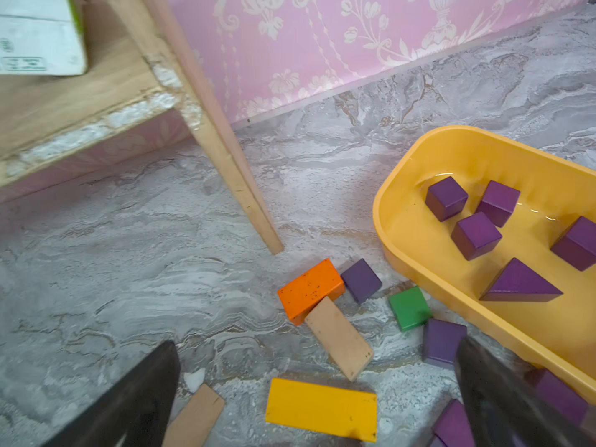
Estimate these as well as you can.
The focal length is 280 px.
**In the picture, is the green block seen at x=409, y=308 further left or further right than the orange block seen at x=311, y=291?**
right

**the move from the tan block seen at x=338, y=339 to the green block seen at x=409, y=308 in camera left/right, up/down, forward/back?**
right: 6.6 centimeters, up: 1.8 centimeters, forward: 1.8 centimeters

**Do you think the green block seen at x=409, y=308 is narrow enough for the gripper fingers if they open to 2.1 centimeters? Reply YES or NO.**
NO

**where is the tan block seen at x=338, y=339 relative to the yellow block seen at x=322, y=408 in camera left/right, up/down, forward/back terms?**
right: 1.4 centimeters, up: 4.7 centimeters, forward: 1.2 centimeters

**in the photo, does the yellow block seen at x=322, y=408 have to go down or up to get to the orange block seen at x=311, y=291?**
up

